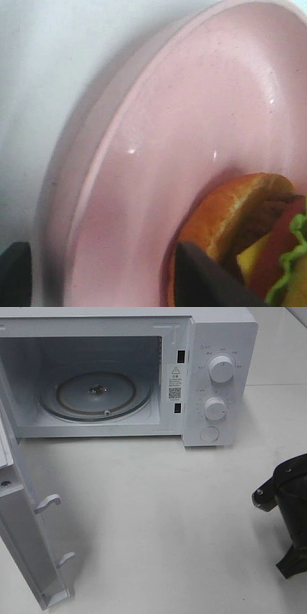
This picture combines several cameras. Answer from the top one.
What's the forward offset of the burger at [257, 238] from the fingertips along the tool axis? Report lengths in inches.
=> 1.5 inches.
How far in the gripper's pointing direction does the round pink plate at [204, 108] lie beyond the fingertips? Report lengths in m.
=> 0.086 metres.
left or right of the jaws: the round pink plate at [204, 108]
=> Right.
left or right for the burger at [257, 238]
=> Right.
